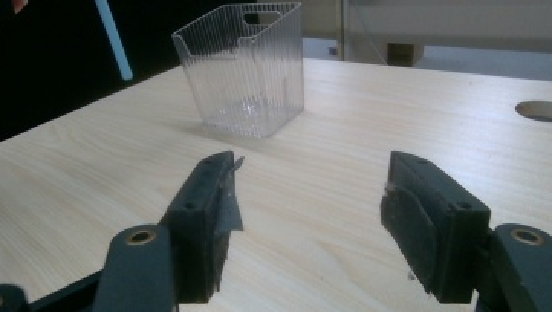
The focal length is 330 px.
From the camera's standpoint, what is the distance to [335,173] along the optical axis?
284mm

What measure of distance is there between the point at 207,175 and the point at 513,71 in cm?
243.3

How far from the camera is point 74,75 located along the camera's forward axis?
3.104 ft

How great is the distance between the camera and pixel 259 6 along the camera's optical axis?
1.219 ft

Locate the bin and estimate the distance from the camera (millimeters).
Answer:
(245, 71), 310 millimeters

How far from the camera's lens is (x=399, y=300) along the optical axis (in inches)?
7.14

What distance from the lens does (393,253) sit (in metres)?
0.21

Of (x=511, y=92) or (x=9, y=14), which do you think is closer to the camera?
(x=9, y=14)

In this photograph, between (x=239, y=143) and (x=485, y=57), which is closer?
(x=239, y=143)

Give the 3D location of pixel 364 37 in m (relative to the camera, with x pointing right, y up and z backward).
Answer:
(0.462, 0.618, -1.718)

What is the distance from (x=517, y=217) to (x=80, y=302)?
0.25 m

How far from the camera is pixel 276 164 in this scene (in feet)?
1.01

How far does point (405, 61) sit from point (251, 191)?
7.387 feet

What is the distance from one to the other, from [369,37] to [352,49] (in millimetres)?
117

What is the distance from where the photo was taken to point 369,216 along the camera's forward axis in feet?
0.78

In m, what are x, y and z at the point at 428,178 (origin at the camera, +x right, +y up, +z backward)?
(0.038, -0.005, -0.081)

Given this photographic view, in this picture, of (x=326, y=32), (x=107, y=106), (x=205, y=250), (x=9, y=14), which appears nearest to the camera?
(x=205, y=250)

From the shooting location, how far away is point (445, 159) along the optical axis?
0.28 m
